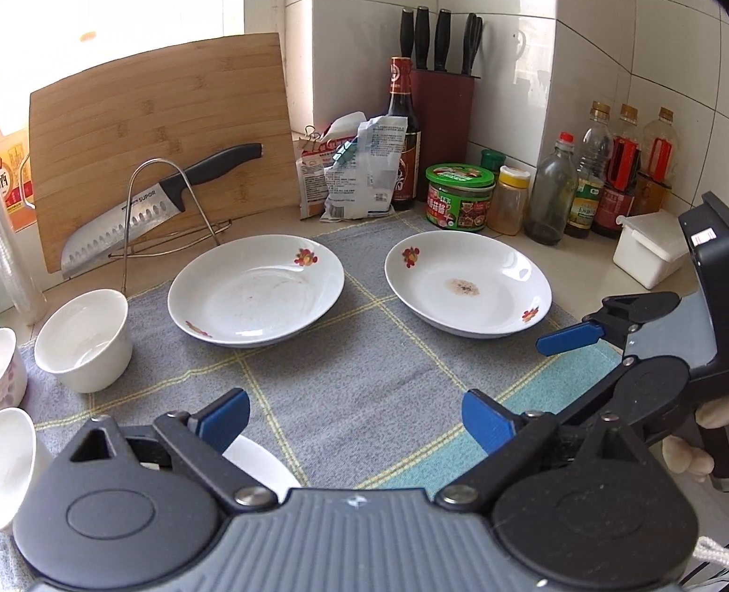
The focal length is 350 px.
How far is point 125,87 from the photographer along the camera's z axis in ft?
0.992

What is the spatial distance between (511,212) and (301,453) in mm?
446

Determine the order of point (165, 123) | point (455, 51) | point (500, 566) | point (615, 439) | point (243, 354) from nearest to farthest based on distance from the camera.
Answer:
1. point (500, 566)
2. point (615, 439)
3. point (243, 354)
4. point (165, 123)
5. point (455, 51)

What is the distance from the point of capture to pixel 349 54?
47.3 cm

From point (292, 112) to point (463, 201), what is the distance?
1.145ft

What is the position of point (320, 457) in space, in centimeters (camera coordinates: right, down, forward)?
(-3.1, 11.3, 22.7)

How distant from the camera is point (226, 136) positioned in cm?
38.1

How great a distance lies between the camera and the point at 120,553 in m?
0.034

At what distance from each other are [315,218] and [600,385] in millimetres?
461

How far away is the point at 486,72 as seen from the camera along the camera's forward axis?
0.482 m

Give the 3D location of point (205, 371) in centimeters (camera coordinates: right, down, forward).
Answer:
(-14.1, 6.6, 28.3)

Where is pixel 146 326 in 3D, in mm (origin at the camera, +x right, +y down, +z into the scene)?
(-233, 30, 321)

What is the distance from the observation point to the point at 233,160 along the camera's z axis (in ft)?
1.231

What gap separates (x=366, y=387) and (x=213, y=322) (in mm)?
167

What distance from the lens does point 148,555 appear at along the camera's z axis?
0.036 m

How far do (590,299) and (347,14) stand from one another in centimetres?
55.7

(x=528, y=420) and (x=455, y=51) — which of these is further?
(x=455, y=51)

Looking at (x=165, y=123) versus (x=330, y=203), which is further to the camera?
(x=330, y=203)

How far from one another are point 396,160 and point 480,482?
0.485 m

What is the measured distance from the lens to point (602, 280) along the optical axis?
428 mm

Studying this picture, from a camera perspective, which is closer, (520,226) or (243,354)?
(243,354)

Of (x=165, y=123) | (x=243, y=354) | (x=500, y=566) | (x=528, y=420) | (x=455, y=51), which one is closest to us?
(x=500, y=566)

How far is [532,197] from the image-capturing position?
1.579 ft
